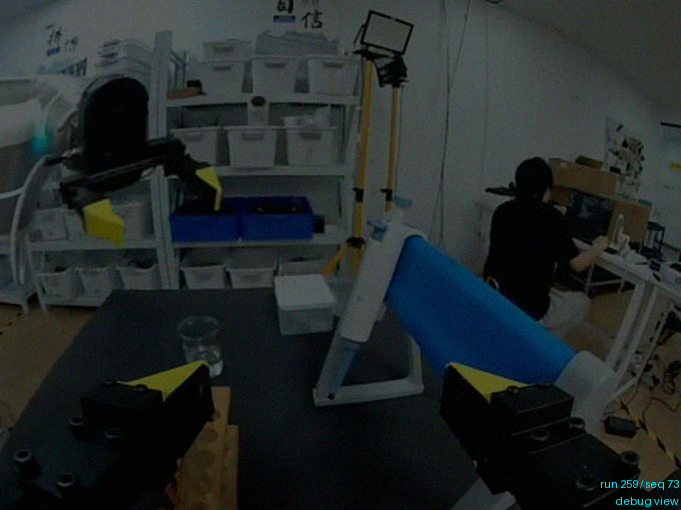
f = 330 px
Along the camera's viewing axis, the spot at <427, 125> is 2.4 meters out.
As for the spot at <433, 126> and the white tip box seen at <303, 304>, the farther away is the spot at <433, 126>.
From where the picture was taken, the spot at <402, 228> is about 0.3 meters away.
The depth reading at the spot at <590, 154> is 2.8 meters.
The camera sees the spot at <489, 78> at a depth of 2.4 meters.
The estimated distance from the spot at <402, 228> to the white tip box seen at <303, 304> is 0.3 meters.
